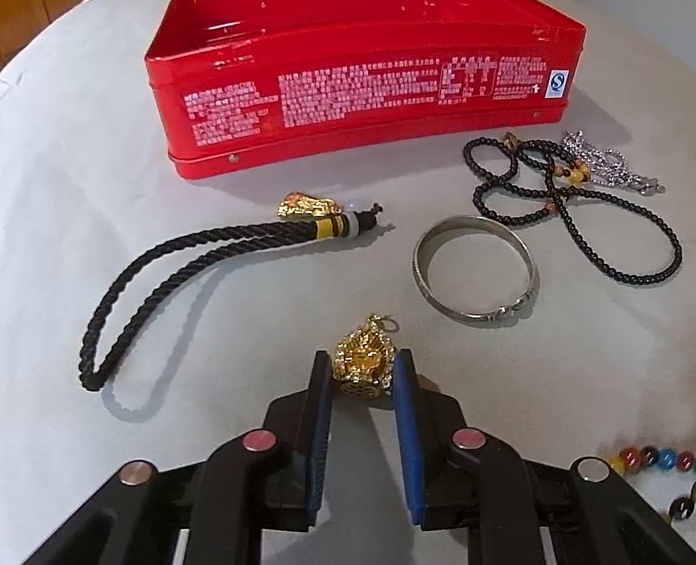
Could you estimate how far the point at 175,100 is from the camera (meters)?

0.16

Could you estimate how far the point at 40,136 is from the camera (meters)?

0.24

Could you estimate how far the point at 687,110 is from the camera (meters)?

0.26

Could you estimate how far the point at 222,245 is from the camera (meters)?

0.16

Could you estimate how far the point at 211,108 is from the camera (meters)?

0.17

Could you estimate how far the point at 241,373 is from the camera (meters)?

0.13

